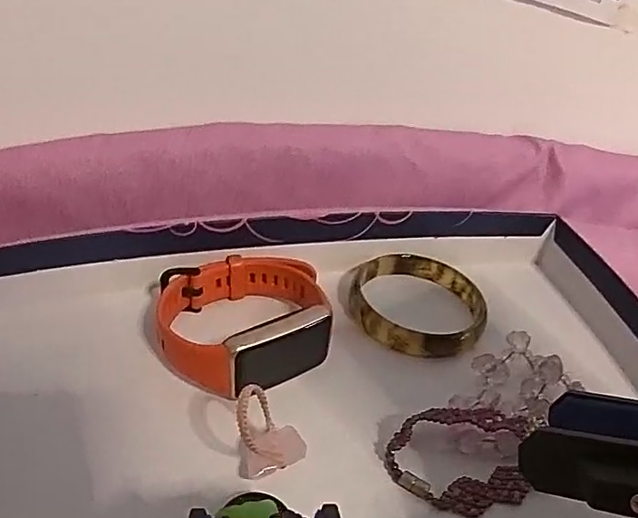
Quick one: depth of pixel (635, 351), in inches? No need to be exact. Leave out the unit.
9

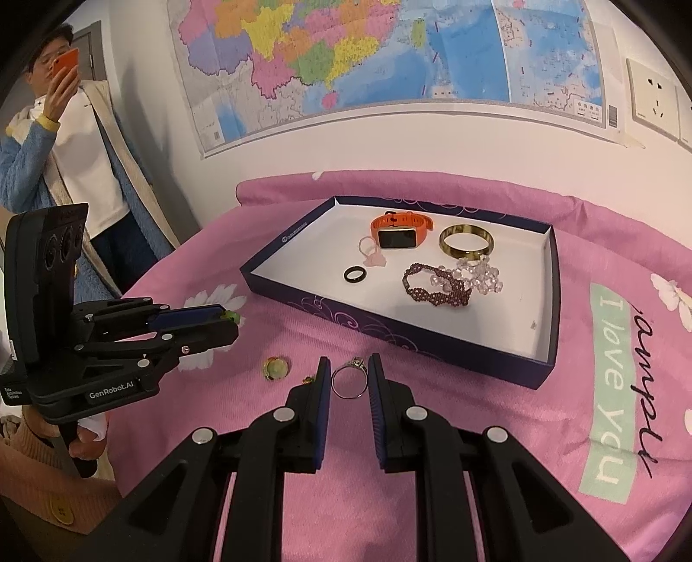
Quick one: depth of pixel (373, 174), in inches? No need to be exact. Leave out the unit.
16

